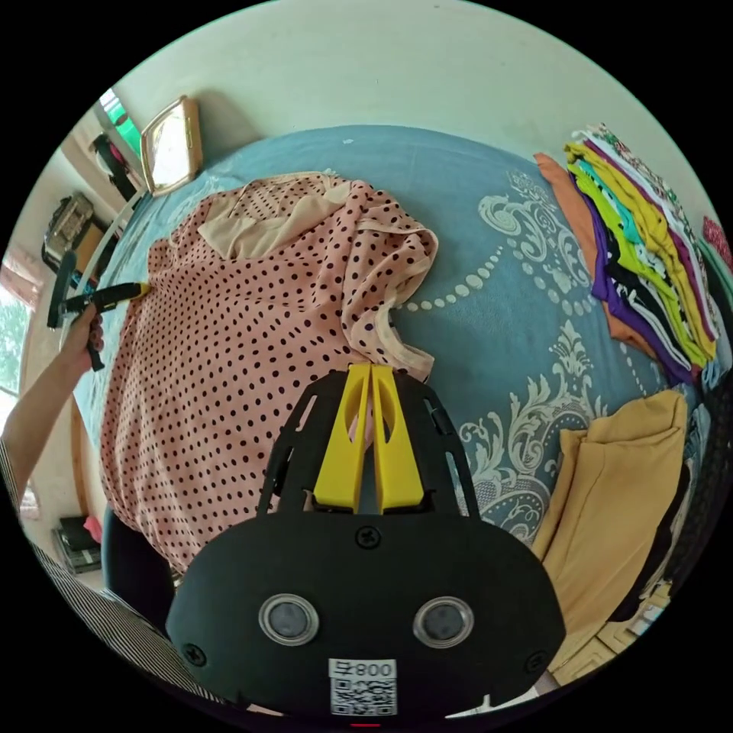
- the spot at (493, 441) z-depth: 171 millimetres
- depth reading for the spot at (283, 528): 44 millimetres
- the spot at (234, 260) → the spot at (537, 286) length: 395 millimetres
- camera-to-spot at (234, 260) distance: 238 millimetres
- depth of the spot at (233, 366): 204 millimetres
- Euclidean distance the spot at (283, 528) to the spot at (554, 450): 244 millimetres
